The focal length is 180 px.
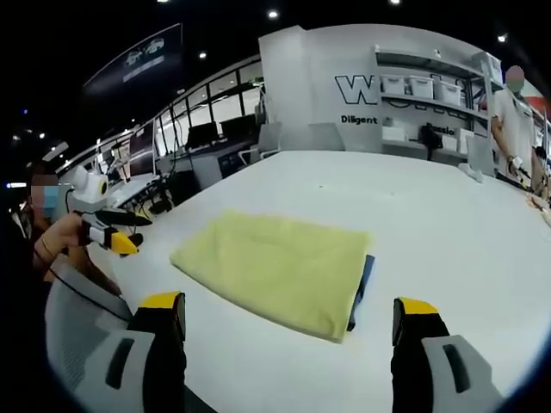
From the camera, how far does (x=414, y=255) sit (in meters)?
0.263

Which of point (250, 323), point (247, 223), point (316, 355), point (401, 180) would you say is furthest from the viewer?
point (401, 180)

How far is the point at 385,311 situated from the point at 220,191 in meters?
0.652

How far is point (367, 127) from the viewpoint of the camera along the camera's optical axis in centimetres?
218.2

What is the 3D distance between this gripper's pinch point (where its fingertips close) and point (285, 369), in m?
0.119

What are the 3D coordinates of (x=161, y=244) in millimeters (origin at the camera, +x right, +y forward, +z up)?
(-329, 397, -77)

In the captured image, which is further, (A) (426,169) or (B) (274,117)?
(B) (274,117)

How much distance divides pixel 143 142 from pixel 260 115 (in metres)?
2.186

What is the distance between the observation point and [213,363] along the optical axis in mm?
156

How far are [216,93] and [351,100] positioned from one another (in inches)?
120.08

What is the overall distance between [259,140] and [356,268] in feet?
7.550

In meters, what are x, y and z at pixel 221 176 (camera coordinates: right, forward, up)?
(-0.803, 2.154, 0.492)

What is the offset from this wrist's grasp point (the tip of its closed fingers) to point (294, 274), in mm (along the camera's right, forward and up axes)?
(3, 150, -38)

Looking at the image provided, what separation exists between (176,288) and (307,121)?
2.634 meters

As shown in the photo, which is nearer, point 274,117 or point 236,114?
point 274,117

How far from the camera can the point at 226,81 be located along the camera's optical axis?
119.26 inches

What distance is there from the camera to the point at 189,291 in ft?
0.864

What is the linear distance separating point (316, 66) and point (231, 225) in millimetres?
2755

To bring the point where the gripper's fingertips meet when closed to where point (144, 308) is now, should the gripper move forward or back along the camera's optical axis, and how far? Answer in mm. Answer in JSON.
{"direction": "back", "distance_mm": 60}

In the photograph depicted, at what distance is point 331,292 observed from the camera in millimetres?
236

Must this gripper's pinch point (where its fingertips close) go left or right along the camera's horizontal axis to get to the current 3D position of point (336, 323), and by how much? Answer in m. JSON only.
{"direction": "right", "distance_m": 0.050}

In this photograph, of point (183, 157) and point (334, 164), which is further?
point (183, 157)

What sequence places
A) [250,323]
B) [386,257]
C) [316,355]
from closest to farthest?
[316,355]
[250,323]
[386,257]

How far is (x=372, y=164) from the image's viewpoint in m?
0.749

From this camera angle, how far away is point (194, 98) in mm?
3572

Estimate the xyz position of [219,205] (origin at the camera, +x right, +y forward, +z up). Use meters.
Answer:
(-0.210, 0.556, 0.034)

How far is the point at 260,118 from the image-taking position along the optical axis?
2.393 meters
